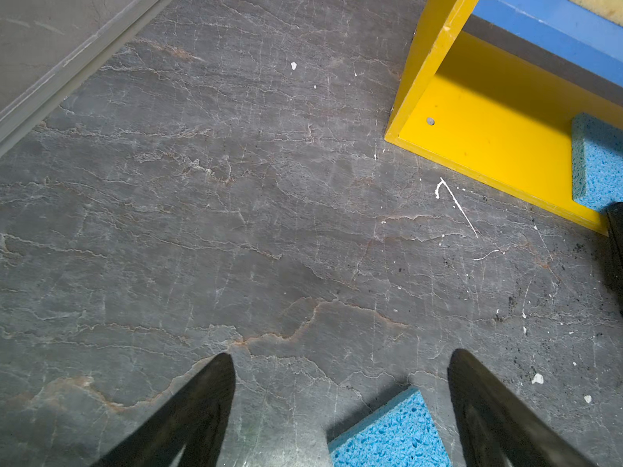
Of the two sideways gaps around the blue sponge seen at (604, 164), is the gap to the left border the smaller one?
a. no b. yes

a

On which side of the blue sponge, left or right as the camera sees it, should a brace go so it doesn't tip when the gripper pushes it sideways?
a. right b. left

a

If only the left half of the picture were kept, would the part of the yellow bottom board seen at (503, 109) be cropped out?
a. no b. yes

b

